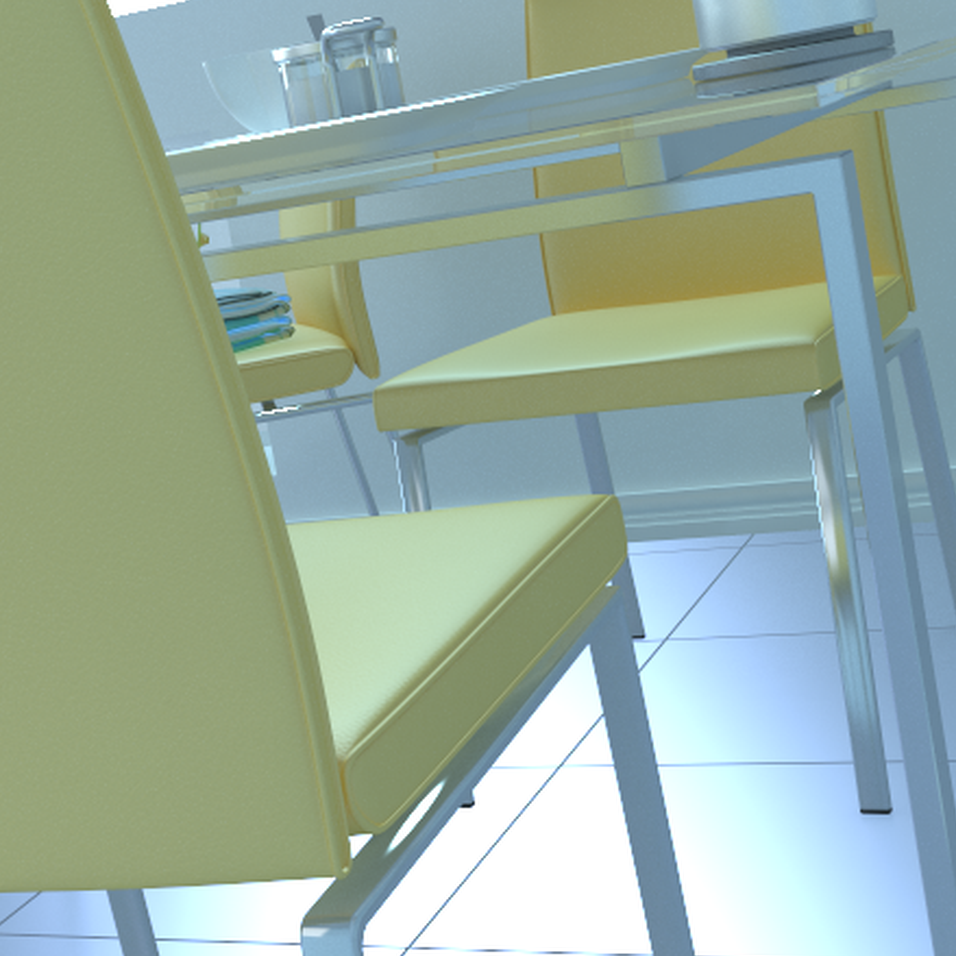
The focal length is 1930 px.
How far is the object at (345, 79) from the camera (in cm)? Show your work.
Opposite edges: (281, 83), (398, 59)
Physical size ≈ 8.5 cm
Apparent size = √((398 - 281)² + (83 - 59)²) = 119 px
Depth = focal length × physical size / apparent size = 1930 × 8.5 / 119 = 137.9 cm
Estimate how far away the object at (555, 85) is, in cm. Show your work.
Opposite edges: (404, 113), (694, 64)
Physical size ≈ 23.2 cm
Apparent size = √((694 - 404)² + (113 - 64)²) = 294 px
Depth = focal length × physical size / apparent size = 1930 × 23.2 / 294 = 152.3 cm
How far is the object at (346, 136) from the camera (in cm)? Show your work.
Opposite edges: (173, 176), (515, 109)
Physical size ≈ 20.3 cm
Apparent size = √((515 - 173)² + (176 - 109)²) = 349 px
Depth = focal length × physical size / apparent size = 1930 × 20.3 / 349 = 112.3 cm
